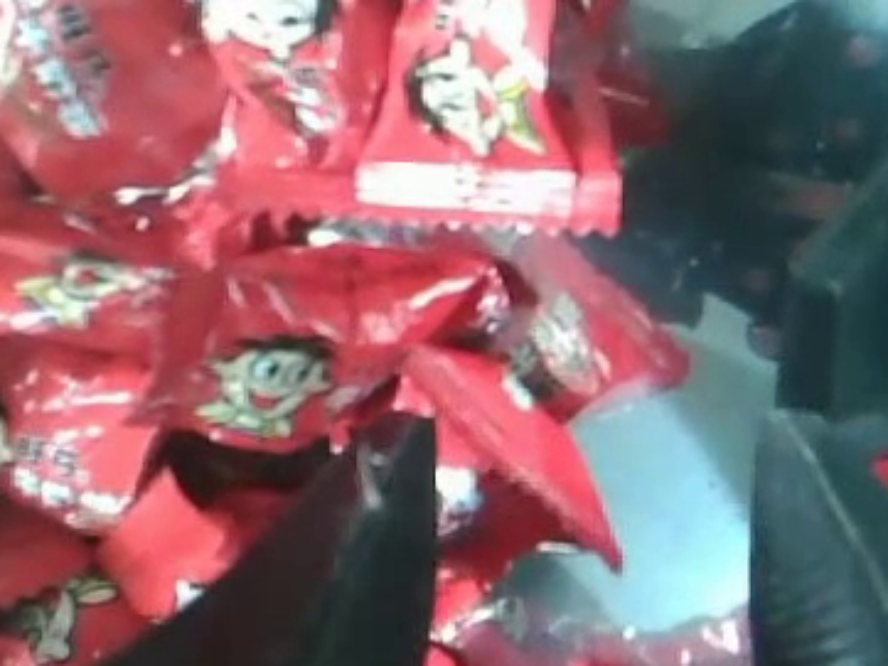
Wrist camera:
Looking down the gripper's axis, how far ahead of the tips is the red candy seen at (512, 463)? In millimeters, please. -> roughly 10 millimeters
